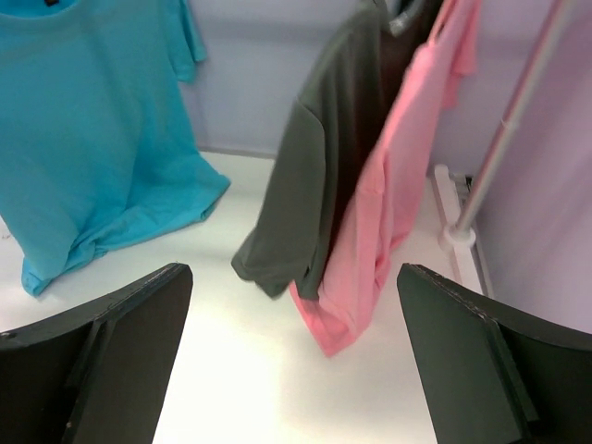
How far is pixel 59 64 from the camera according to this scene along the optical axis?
45.0 centimetres

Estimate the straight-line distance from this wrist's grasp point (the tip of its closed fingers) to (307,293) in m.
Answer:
0.366

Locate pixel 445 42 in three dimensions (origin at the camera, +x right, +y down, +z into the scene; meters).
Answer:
(0.142, -0.166, 0.335)

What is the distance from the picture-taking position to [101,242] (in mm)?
606

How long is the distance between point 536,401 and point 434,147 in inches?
29.74

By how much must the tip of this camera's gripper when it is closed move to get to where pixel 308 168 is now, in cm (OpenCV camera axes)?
(1.3, -6.2, 14.5)

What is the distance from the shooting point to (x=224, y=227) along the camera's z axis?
66.1 cm

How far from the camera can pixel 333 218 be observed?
0.368m

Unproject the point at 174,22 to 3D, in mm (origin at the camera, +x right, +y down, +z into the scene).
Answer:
(-198, -331, 603)

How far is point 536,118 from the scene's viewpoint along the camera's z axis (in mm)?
572

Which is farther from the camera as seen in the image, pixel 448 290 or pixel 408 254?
pixel 408 254

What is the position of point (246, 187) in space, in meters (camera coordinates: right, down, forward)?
(-0.092, -0.066, 0.730)

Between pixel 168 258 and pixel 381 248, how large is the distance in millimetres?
370

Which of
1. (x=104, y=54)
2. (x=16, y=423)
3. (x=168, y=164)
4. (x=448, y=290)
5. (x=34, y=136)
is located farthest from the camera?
(x=168, y=164)

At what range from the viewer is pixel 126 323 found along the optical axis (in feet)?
0.312

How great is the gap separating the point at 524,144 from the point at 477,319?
63.4 centimetres

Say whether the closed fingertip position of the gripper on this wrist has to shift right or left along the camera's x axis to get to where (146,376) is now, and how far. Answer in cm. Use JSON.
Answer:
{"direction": "left", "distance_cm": 4.4}

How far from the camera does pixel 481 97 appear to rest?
0.660 meters

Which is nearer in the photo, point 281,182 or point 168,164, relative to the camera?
point 281,182

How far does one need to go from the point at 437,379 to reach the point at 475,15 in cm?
53.8

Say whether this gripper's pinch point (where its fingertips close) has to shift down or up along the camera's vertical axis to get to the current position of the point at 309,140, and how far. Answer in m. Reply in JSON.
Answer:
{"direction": "up", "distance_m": 0.082}

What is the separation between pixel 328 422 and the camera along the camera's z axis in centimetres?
46.0

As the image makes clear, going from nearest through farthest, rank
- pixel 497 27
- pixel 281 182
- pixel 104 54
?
pixel 281 182 → pixel 104 54 → pixel 497 27

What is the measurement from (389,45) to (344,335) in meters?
0.381

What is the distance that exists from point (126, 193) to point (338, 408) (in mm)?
498

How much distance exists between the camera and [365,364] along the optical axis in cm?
50.9

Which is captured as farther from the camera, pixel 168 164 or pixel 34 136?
pixel 168 164
